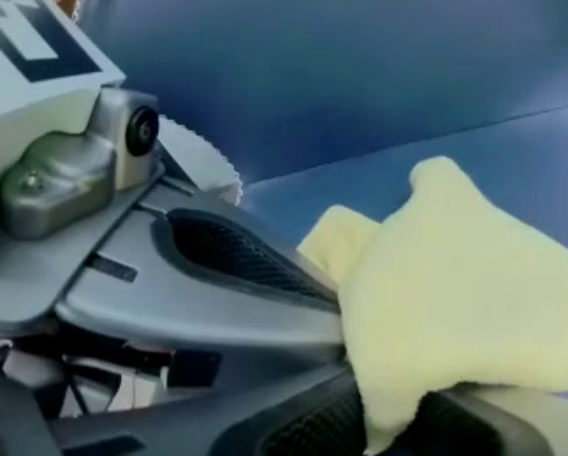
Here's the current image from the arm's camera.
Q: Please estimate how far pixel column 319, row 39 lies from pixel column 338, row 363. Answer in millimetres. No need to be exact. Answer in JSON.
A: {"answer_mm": 207}
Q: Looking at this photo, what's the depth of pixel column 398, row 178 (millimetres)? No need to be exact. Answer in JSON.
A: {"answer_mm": 190}
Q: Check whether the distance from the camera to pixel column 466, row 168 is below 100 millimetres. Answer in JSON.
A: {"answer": false}
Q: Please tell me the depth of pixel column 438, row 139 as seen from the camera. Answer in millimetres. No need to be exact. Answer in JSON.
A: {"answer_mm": 188}
